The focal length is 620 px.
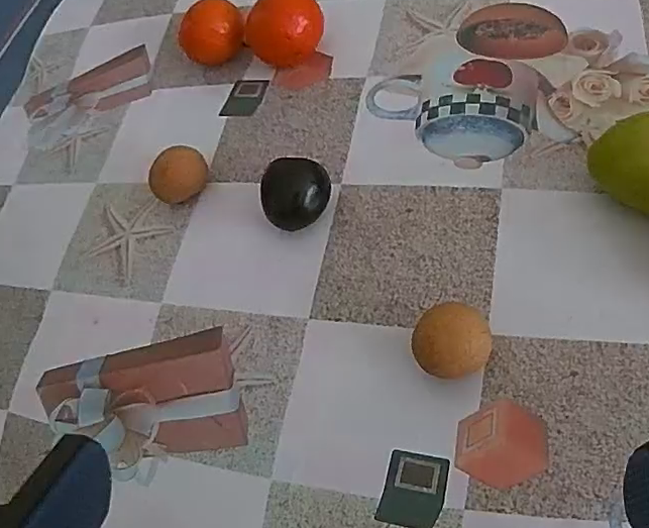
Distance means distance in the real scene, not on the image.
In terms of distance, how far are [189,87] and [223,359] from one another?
6.22 inches

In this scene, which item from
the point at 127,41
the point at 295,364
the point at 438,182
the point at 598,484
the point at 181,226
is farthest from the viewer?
the point at 127,41

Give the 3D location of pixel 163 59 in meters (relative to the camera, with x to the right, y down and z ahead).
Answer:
(-0.093, -0.116, 0.334)

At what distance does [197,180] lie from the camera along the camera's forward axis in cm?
26.5

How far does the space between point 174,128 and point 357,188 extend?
0.358 feet

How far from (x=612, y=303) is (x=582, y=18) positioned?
150 millimetres

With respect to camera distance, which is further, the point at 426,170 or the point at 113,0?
the point at 113,0

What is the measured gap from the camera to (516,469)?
182 millimetres

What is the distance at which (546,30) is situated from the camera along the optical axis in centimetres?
26.7

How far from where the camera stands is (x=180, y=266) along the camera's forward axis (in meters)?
0.259

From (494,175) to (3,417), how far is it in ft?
0.779

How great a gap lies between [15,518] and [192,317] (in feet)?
0.551

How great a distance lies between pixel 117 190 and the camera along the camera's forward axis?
11.59 inches

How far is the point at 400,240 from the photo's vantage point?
0.773 ft

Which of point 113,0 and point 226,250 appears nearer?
point 226,250

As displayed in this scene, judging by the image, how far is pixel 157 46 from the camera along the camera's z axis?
34.1 centimetres

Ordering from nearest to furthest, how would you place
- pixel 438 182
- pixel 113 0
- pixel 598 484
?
pixel 598 484 → pixel 438 182 → pixel 113 0

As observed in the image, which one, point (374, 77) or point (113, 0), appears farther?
point (113, 0)

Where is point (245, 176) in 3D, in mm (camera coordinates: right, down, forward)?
(-35, -39, 274)

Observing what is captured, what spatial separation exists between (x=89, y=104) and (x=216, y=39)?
0.093 metres

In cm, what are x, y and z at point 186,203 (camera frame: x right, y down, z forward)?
(-6.3, -2.7, 27.7)

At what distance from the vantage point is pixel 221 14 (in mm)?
296

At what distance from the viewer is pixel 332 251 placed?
24.2 cm
